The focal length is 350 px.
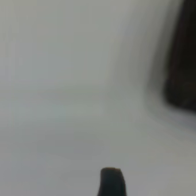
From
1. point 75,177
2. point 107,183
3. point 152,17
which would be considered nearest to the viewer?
point 107,183

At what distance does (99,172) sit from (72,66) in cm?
19.5

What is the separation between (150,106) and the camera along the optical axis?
58.9 cm

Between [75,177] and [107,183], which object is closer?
[107,183]

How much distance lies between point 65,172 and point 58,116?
0.09 metres

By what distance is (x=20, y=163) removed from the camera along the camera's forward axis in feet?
1.68

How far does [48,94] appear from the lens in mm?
579

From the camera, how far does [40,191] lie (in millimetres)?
497

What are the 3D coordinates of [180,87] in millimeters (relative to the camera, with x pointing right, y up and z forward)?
(120, 16, 525)

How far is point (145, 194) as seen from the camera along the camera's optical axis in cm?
51.3

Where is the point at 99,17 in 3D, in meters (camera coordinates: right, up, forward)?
(0.002, 0.152, 0.675)

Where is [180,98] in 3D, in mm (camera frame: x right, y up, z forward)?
(127, -1, 556)

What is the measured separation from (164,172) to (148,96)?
0.13 metres

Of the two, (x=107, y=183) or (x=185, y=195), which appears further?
(x=185, y=195)

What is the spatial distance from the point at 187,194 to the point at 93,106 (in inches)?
7.71

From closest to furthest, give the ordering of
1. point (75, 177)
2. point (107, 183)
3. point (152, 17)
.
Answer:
point (107, 183)
point (75, 177)
point (152, 17)

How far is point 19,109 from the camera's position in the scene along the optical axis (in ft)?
1.83

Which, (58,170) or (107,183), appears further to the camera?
(58,170)

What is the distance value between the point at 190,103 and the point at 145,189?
5.99 inches

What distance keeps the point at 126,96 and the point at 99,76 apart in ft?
0.20

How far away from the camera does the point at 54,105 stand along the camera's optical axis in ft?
1.87

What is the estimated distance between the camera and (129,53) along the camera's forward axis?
640 mm

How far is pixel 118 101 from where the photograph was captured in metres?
0.59
